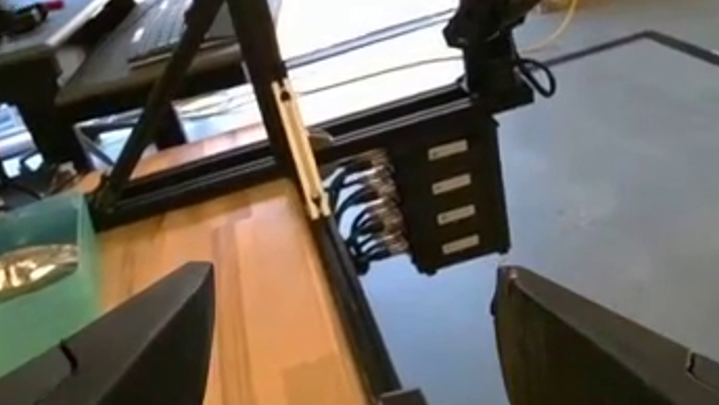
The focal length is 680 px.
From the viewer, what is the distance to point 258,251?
2.125ft

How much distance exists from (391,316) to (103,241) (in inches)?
46.55

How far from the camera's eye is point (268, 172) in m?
0.761

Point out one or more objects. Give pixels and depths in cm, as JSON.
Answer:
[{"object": "shiny steel spoon", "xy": [11, 274], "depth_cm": 63.6}]

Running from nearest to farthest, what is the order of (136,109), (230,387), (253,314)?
(230,387)
(253,314)
(136,109)

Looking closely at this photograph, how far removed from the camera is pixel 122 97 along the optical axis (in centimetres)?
99.6

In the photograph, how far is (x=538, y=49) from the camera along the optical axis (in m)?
3.170

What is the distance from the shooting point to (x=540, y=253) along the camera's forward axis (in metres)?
1.919

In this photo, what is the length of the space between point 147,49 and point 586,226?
54.21 inches

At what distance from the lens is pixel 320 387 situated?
487mm

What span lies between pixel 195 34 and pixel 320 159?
0.200 metres

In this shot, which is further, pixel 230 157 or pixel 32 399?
pixel 230 157

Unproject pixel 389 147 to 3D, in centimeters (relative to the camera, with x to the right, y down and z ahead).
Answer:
(3.2, -6.3, 77.0)

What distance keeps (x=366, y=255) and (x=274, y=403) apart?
14.75 inches

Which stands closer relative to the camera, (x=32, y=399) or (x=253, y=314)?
(x=32, y=399)

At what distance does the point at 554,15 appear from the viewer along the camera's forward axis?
11.417ft

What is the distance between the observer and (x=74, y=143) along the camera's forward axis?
100.4cm

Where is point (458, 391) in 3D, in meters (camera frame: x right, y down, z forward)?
(0.216, 0.421, 1.556)
